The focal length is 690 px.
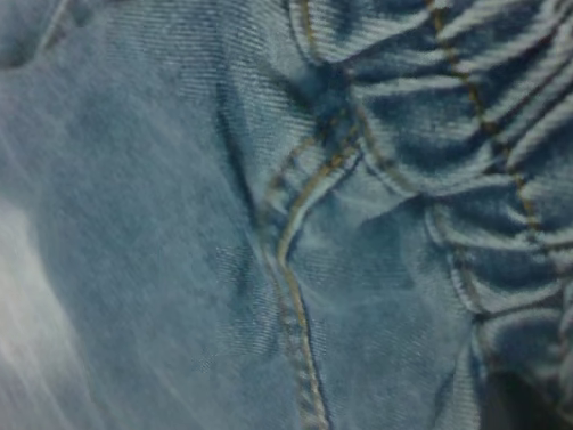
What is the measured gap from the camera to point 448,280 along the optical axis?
15.7 centimetres

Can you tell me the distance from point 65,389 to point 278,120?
240mm

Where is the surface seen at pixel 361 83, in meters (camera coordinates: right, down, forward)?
(0.017, -0.029, 0.154)

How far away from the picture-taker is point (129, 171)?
244mm

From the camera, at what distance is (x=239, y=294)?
21.8cm

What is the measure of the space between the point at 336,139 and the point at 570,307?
0.06 m

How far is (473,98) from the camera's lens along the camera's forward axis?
5.46 inches

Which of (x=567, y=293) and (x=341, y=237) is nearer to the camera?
(x=567, y=293)

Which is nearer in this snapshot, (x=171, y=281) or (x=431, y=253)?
(x=431, y=253)

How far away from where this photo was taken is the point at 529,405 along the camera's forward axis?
0.364 feet

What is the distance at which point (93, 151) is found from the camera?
9.99 inches

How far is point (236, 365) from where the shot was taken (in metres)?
0.23

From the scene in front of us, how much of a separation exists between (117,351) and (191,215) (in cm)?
10.3

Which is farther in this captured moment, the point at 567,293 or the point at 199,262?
the point at 199,262

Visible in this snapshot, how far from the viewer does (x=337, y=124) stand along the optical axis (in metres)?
0.16

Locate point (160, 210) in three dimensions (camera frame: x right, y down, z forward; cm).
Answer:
(-4.4, -0.2, 23.9)

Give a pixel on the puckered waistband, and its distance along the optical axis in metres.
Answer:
(494, 160), 0.139 metres

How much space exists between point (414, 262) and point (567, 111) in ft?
0.17
